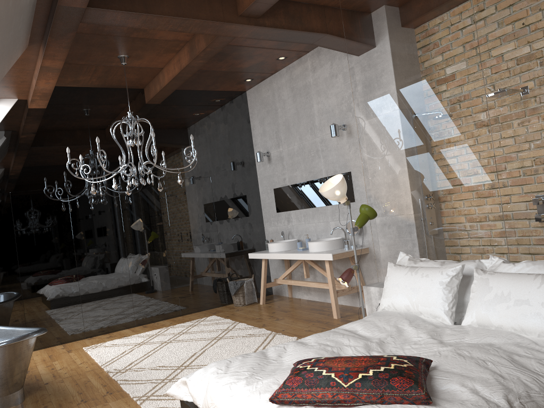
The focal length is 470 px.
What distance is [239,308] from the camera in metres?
6.88

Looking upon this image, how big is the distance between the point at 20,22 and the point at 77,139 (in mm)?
2869

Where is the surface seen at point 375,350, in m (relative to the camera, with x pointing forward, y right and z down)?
(2.92, 0.64, 0.91)

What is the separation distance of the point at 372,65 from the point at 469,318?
2491 millimetres

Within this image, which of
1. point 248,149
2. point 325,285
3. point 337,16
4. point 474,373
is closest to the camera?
point 474,373

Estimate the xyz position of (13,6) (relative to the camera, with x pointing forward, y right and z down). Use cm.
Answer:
(315, -173, -132)

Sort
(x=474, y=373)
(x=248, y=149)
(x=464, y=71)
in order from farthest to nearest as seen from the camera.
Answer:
1. (x=248, y=149)
2. (x=464, y=71)
3. (x=474, y=373)

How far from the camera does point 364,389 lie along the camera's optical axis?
2105mm

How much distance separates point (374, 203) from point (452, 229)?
90cm

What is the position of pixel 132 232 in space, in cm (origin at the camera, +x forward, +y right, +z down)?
(661, -196, 41)

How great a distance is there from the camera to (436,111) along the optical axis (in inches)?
152

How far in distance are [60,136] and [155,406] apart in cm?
413

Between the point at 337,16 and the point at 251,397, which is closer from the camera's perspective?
the point at 251,397

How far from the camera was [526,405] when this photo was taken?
2.04 m

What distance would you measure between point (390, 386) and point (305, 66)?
16.5 feet

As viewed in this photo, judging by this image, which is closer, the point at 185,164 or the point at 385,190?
the point at 385,190

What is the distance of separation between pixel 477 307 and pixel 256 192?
5.02 metres

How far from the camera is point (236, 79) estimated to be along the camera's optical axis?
7.05 meters

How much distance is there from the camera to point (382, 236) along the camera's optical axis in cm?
455

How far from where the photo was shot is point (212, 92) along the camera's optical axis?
7.44 meters

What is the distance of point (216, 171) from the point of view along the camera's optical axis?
24.1 feet

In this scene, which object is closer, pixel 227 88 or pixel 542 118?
pixel 542 118

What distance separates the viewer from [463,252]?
3786mm
